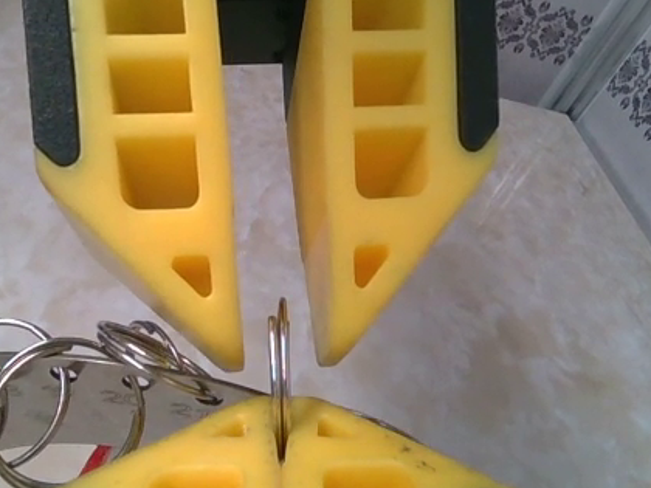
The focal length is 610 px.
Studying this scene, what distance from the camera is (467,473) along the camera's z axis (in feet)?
0.236

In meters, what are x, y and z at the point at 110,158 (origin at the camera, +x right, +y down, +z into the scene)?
(-0.029, -0.011, 0.079)

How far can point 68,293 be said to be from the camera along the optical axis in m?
0.355

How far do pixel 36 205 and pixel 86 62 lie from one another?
35.0cm

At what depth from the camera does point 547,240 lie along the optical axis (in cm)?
56.2

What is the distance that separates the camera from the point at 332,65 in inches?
3.32

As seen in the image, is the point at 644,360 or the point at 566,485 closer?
the point at 566,485

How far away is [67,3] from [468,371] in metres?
0.389

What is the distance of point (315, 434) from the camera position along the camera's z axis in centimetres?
8.1

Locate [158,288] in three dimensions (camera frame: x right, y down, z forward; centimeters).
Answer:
(-2.2, 0.6, 8.1)

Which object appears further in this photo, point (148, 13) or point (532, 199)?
point (532, 199)

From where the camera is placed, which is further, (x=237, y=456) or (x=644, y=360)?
(x=644, y=360)

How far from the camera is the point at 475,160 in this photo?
89 mm

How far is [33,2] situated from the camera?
0.077 metres

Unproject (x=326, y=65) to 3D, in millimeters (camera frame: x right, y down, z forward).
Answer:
(0, -25, 84)

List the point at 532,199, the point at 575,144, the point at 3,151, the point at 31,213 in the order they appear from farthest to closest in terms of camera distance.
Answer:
the point at 575,144 → the point at 532,199 → the point at 3,151 → the point at 31,213

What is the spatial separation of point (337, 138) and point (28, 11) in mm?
45

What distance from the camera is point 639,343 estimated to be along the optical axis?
507mm

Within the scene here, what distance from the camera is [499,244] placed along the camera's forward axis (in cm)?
53.4

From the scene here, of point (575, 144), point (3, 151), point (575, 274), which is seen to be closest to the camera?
point (3, 151)

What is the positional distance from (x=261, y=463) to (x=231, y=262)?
0.026 metres

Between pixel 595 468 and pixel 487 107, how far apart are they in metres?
0.385

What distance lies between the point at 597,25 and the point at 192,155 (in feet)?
2.573
